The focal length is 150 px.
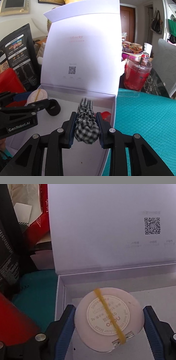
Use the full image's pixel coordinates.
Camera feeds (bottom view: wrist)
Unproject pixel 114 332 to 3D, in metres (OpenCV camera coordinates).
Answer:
(0.019, 0.044, 0.102)

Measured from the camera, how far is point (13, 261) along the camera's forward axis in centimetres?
19.6

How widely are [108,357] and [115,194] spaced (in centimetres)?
18.2

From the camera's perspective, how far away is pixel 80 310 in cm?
11.4

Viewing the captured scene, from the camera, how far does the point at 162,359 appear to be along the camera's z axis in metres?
0.063

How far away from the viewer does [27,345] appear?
0.071 meters

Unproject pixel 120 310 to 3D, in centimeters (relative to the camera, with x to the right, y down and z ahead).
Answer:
(2.5, 3.0, 11.2)

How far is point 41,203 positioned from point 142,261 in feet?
0.503

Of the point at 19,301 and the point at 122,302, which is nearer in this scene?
the point at 122,302

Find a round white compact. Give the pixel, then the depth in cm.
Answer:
(106, 320), 10.8 cm

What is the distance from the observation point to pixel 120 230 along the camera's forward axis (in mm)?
149

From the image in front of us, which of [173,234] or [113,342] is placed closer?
[113,342]

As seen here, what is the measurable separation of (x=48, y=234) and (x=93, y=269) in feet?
0.276

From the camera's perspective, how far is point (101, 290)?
0.401 ft

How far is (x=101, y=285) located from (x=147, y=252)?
0.221 feet

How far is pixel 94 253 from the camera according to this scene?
158mm

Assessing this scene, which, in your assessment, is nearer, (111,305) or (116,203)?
(111,305)

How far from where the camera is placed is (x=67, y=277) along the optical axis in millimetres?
168
